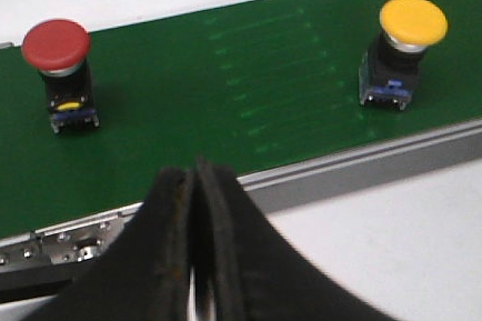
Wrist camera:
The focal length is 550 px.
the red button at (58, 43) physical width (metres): 0.04
